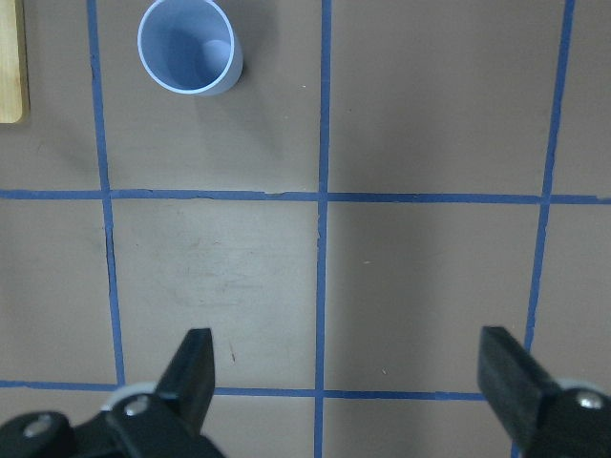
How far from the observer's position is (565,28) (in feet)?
1.450

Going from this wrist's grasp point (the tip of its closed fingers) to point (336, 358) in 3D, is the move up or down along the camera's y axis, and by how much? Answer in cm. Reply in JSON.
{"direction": "down", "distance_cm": 11.5}

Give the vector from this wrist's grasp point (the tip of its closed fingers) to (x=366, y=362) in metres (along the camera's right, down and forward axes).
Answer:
(0.051, 0.120, 0.365)

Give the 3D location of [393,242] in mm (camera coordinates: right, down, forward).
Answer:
(89, 17, 493)

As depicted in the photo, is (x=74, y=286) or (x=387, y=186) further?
(x=74, y=286)

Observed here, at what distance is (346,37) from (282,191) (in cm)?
17.0

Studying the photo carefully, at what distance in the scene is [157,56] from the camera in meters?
0.390

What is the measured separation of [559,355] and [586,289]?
3.28 inches

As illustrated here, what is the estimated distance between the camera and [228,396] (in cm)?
53.9

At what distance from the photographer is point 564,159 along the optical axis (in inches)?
18.45

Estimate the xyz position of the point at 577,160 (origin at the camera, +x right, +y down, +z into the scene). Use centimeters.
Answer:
(27.8, -7.0, 46.9)

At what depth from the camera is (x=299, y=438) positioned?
1.797ft

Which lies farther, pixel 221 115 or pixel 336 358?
pixel 336 358

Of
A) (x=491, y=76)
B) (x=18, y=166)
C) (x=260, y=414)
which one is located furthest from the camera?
(x=260, y=414)

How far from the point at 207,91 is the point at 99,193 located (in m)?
0.201

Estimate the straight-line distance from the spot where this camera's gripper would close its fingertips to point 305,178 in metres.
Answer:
0.335

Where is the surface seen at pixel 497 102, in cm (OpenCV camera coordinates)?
(19.0, -12.9, 45.9)

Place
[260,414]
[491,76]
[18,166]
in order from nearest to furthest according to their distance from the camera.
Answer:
1. [491,76]
2. [18,166]
3. [260,414]

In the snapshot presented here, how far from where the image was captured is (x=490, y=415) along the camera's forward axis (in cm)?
53.5

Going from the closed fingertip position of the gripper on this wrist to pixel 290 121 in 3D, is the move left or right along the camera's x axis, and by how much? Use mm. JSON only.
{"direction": "left", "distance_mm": 35}

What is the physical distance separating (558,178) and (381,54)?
228mm

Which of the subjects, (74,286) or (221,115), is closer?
(221,115)

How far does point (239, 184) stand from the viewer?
0.485 m

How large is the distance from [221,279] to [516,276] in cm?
33.1

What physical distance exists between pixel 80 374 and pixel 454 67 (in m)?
0.552

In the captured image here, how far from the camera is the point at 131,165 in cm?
48.4

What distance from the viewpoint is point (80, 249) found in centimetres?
50.6
